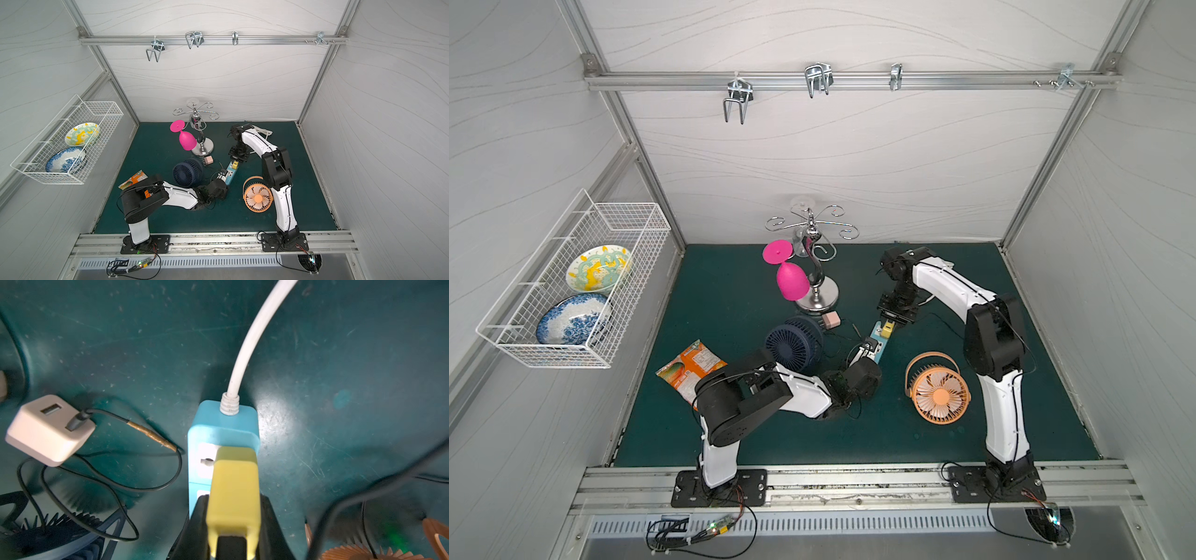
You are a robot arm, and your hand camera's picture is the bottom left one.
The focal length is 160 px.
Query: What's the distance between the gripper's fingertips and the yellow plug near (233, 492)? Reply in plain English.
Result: From the end effector fingertips to the yellow plug near (233, 492) it is 19 millimetres.
